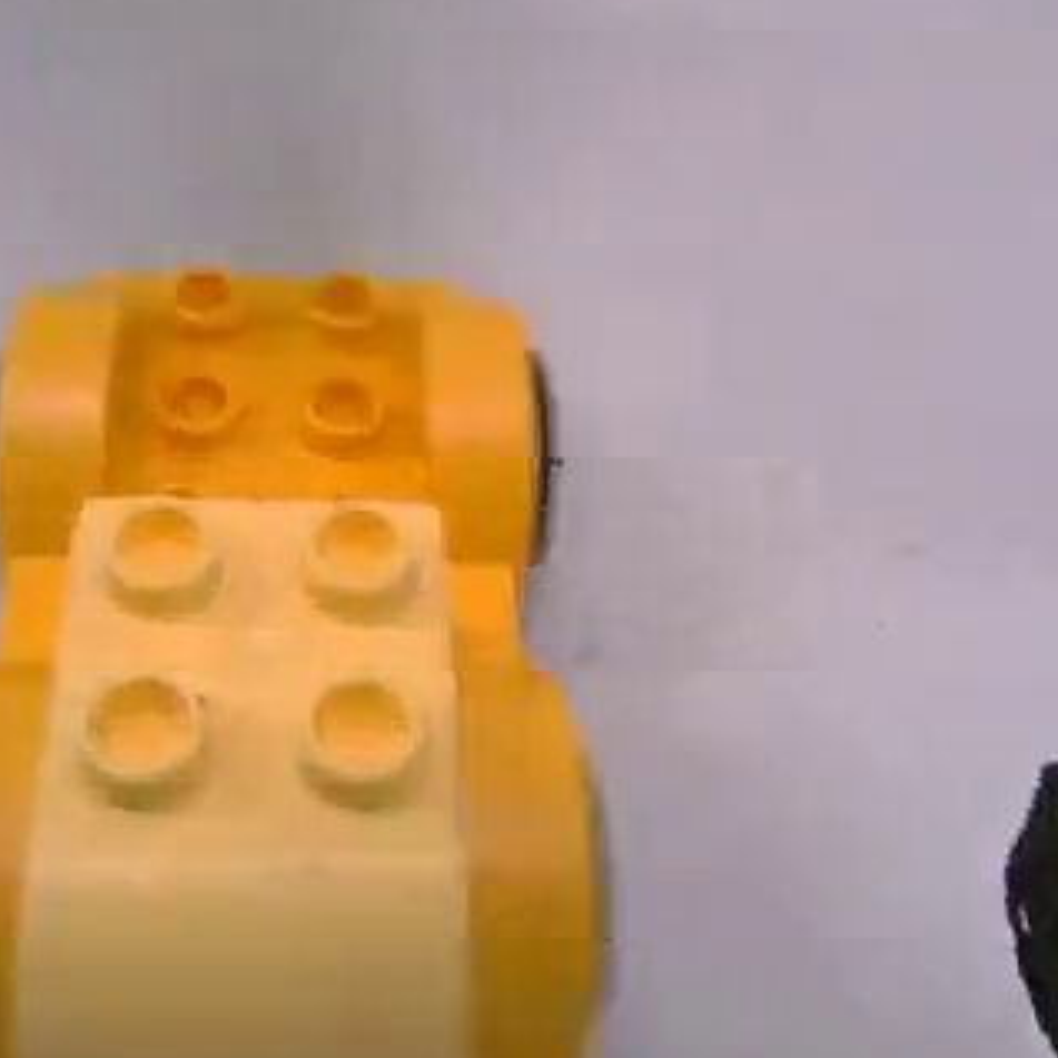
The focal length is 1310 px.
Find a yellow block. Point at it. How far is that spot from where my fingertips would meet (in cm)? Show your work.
Where the fingertips would meet: pixel (404, 846), depth ~ 9.5 cm
Yellow block: pixel (245, 959), depth ~ 9.2 cm
Ahead = object depth - fingertip depth = 9.2 - 9.5 = -0.3 cm
Right of the fingertips ~ -1.1 cm
Down from the fingertips ~ 0.7 cm
Straight-line distance = sqrt(ahead**2 + right**2 + down**2) = sqrt((-0.3)**2 + (-1.1)**2 + 0.7**2) = 1.3 cm
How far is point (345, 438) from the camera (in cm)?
14.0
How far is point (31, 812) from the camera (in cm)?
10.0
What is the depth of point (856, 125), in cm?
22.6
